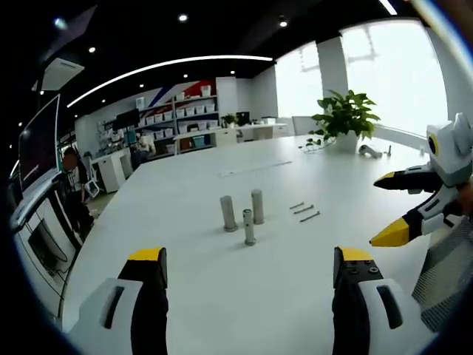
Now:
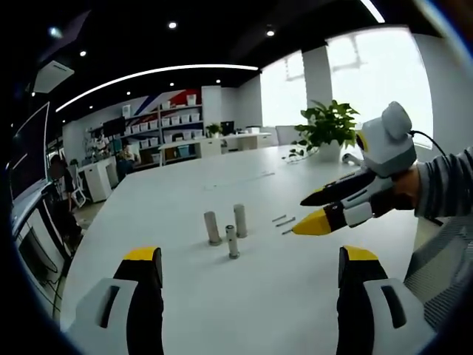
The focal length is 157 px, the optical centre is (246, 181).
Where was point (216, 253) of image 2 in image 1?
[231, 239]
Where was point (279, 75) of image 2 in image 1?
[294, 66]
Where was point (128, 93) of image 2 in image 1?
[141, 86]
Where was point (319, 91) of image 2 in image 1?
[335, 82]
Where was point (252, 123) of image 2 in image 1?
[268, 114]
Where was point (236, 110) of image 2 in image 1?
[252, 101]
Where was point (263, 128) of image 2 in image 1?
[279, 119]
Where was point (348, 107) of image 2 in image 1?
[365, 98]
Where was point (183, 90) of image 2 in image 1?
[197, 81]
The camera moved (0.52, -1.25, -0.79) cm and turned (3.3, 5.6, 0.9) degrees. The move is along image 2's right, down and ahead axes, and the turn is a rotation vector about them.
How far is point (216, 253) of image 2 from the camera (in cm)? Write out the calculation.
Same point in image 1: (231, 239)
Lens distortion: too large to triangulate
Depth ≈ 25.2 cm
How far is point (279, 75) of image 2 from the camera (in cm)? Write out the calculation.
Same point in image 1: (294, 66)
Lens distortion: too large to triangulate
Depth ≈ 318.7 cm
